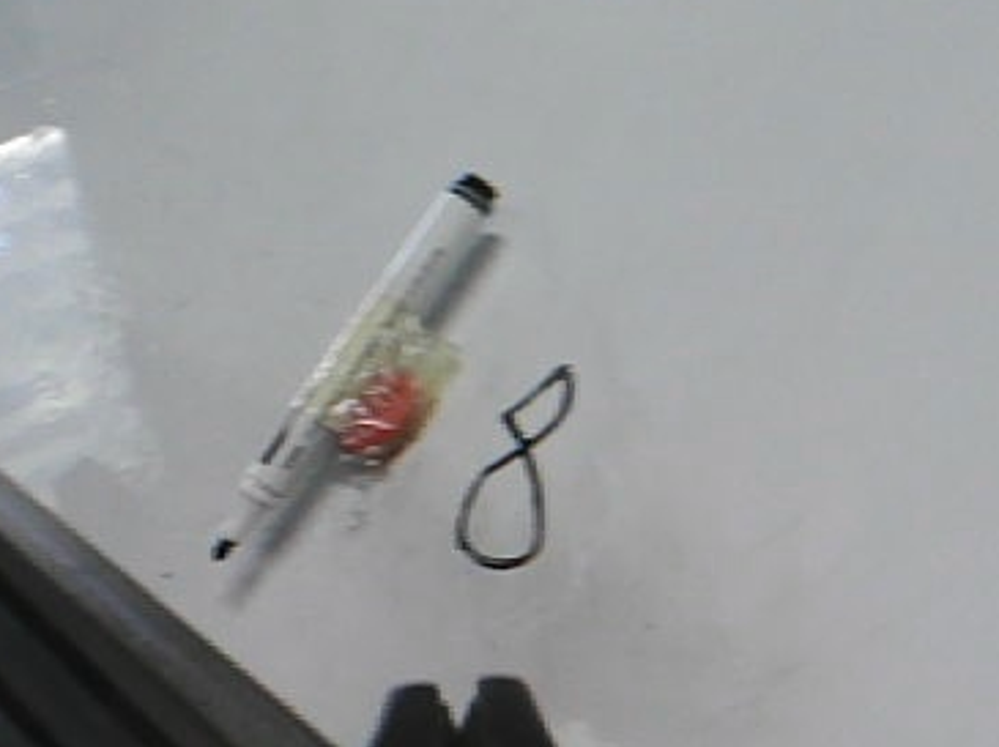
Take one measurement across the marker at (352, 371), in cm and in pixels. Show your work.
True span ≈ 14.8 cm
Edge pixels: (218, 558), (486, 185)
Span in the image = sqrt((486 - 218)^2 + (558 - 185)^2) = 459 px
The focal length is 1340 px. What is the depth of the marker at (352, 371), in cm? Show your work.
Depth = focal length * true span / span in the image = 1340 * 14.8 / 459 = 43.2 cm
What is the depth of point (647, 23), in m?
0.420
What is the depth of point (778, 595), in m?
0.306
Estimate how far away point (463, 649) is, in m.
0.356
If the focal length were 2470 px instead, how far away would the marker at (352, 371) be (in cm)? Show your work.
Depth = focal length * true span / span in the image = 2470 * 14.8 / 459 = 79.6 cm
